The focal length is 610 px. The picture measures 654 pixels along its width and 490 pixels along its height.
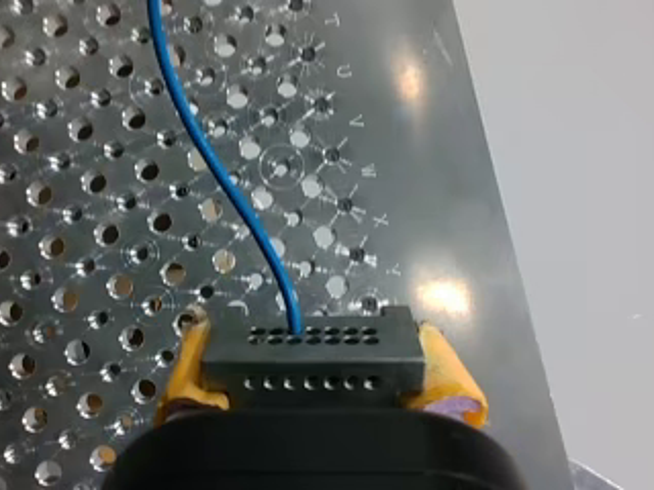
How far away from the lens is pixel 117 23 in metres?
0.234

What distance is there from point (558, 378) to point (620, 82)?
12.5 cm

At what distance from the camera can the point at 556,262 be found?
0.255 meters

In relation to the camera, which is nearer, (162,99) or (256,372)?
(256,372)

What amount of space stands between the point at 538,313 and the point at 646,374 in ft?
0.173

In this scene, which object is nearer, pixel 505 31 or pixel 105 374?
pixel 105 374

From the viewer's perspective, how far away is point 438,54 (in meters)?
0.249

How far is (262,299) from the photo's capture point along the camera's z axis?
0.234 metres

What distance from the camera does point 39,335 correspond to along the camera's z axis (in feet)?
0.729

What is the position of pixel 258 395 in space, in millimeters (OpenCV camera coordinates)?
(-12, 27, 108)

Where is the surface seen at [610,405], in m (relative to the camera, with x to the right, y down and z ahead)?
(0.116, 0.066, 0.257)

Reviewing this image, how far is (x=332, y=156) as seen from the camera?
9.47 inches

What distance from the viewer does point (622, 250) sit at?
0.259 metres

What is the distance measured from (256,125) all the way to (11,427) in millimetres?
144

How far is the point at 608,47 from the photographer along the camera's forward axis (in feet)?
0.861

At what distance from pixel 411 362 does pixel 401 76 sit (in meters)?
0.164

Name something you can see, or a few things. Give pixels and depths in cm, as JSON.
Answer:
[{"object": "black connector", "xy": [313, 360], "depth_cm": 10.7}, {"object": "perforated counter", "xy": [19, 215], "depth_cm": 22.4}]

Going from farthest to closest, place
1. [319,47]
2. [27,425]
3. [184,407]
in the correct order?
[319,47] → [27,425] → [184,407]
